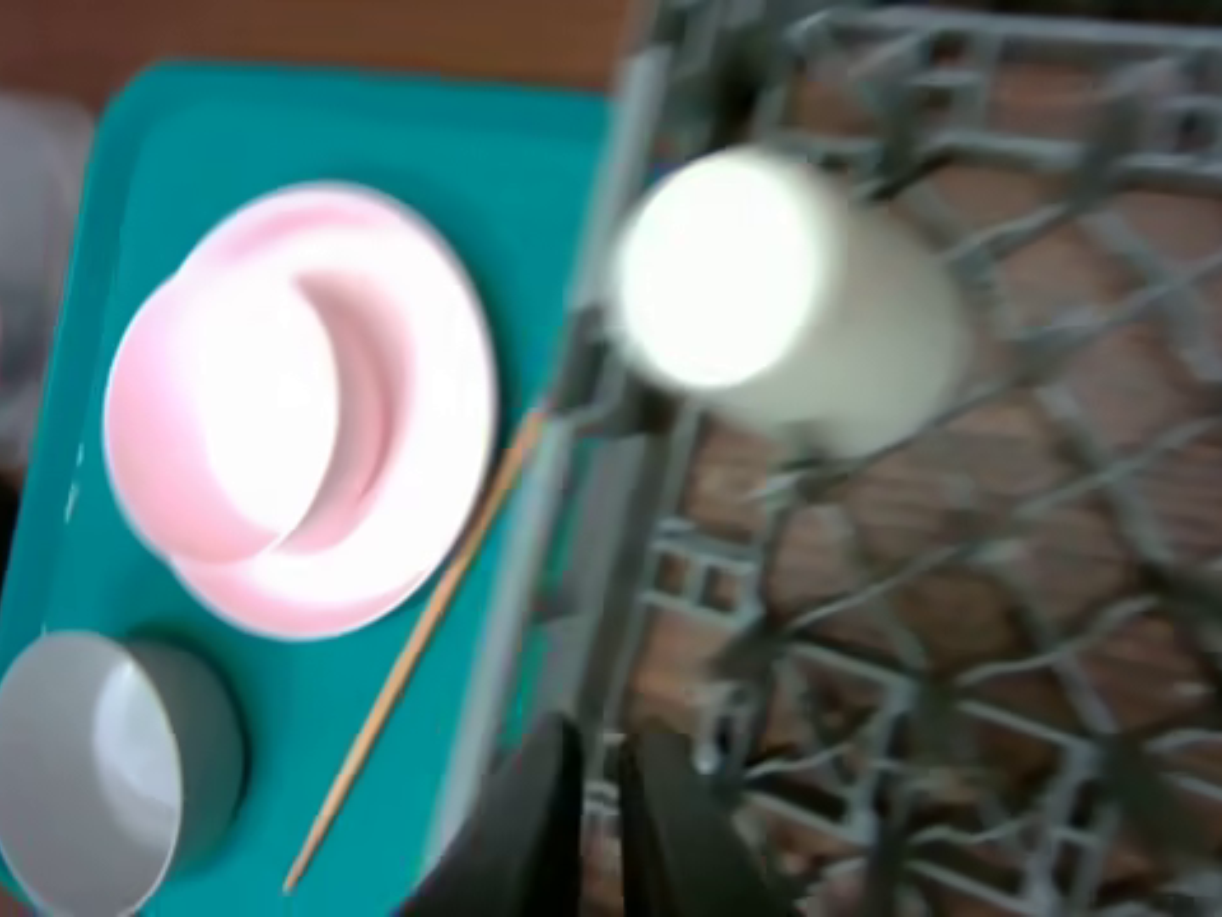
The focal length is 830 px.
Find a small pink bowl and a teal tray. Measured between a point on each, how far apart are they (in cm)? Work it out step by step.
Small pink bowl: at (243, 403), depth ≈ 37.2 cm
Teal tray: at (222, 131), depth ≈ 39.4 cm
Gap in the image plane ≈ 13.4 cm
Depth gap = 39.4 - 37.2 = 2.2 cm
Total distance = sqrt(gap in the image plane^2 + depth gap^2) = sqrt(13.4^2 + 2.2^2) = 13.6 cm
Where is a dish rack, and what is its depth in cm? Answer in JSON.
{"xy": [1019, 645], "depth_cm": 25.3}
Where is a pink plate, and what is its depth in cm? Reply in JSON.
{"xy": [329, 233], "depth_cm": 34.8}
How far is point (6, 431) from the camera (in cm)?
41.6
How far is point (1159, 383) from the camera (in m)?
0.240
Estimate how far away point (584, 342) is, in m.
0.221
